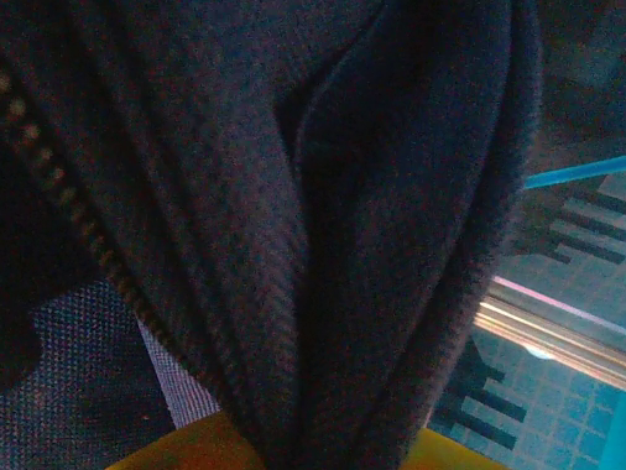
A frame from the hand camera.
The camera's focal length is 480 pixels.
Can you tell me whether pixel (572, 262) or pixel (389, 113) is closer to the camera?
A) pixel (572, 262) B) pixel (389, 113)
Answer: B) pixel (389, 113)
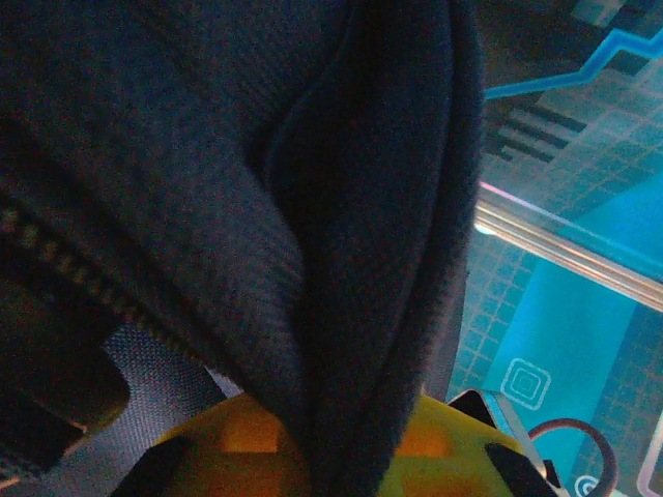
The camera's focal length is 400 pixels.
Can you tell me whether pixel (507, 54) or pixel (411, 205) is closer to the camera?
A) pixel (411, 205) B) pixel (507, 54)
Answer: A) pixel (411, 205)
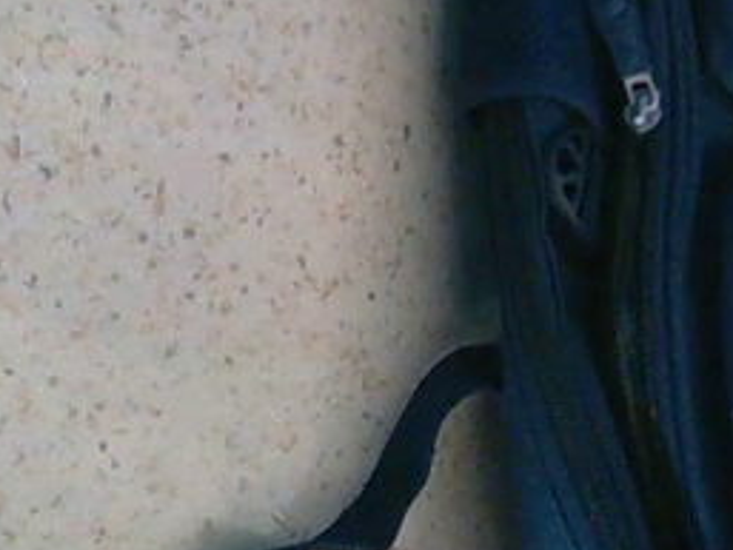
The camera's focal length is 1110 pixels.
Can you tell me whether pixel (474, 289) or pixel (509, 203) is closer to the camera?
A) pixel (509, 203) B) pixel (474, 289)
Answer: A) pixel (509, 203)
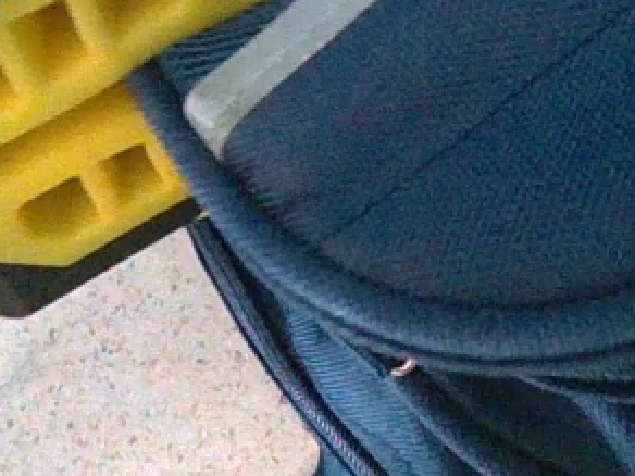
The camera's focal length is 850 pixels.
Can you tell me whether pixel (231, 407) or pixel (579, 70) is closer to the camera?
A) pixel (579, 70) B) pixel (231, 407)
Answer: A) pixel (579, 70)
